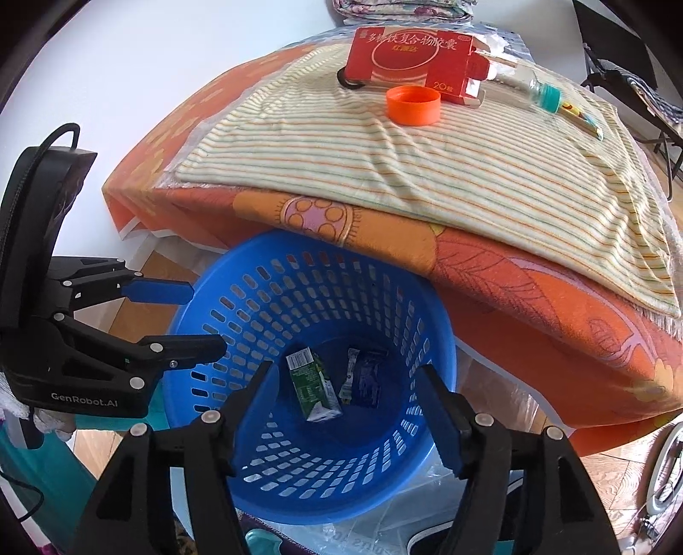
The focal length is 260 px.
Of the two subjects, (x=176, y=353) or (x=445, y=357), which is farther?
(x=445, y=357)

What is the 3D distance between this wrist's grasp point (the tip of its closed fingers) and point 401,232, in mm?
83

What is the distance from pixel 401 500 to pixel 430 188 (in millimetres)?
413

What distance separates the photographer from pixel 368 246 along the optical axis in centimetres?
15.2

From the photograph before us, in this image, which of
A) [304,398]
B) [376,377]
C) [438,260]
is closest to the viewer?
[438,260]

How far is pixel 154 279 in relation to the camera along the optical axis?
0.16m

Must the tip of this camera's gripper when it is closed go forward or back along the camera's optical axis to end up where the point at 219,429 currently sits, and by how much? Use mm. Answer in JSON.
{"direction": "back", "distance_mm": 61}

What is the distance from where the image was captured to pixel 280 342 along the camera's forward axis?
381mm

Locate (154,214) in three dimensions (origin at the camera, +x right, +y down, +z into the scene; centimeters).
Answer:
(-36.0, -15.6, 38.4)

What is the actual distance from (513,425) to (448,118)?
42.9 cm

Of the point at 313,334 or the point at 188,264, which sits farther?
the point at 188,264

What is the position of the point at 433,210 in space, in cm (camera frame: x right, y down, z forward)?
(5.3, -5.1, 14.4)

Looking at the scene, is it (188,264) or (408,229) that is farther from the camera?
(188,264)

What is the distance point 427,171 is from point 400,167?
1.9 centimetres

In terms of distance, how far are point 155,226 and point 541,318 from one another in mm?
691

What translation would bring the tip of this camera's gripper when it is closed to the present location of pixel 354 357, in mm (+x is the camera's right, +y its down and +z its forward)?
(14, 59, 280)

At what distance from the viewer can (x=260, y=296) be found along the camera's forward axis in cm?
29.9

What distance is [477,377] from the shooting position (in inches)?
14.53

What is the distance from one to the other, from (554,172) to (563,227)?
0.06 m

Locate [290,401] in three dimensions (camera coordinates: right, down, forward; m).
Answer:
(-0.080, 0.158, 0.367)

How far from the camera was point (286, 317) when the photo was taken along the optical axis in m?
0.35

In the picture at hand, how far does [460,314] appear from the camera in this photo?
7.07 inches

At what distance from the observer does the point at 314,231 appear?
6.47 inches

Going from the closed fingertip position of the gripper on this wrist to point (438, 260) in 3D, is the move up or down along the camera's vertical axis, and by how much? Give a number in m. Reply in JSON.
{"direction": "up", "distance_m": 0.057}

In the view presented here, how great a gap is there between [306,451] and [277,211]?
1.002 feet

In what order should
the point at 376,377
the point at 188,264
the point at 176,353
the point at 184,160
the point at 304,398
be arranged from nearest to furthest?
1. the point at 176,353
2. the point at 184,160
3. the point at 304,398
4. the point at 376,377
5. the point at 188,264

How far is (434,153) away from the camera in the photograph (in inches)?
6.40
